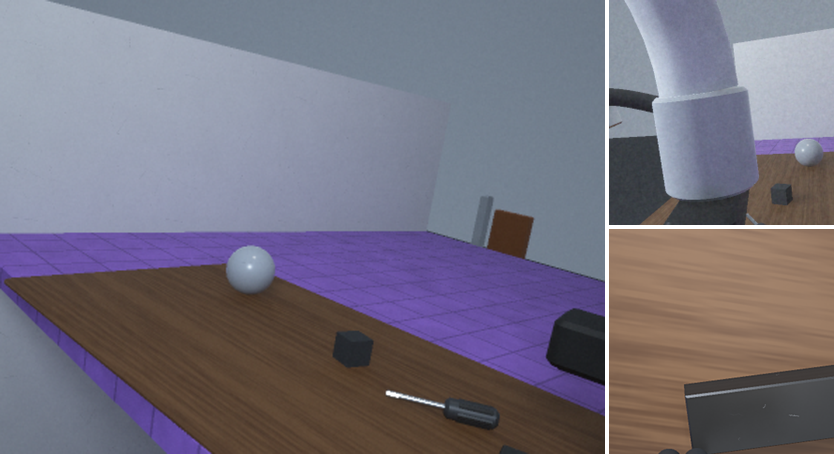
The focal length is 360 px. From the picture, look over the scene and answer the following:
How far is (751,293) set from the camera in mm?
161

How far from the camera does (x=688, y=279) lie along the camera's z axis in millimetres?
156

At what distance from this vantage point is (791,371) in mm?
170

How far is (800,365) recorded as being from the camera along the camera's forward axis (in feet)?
0.56

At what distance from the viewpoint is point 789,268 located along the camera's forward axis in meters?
0.16

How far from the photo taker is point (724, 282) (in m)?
0.16

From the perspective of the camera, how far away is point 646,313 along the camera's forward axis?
157 mm
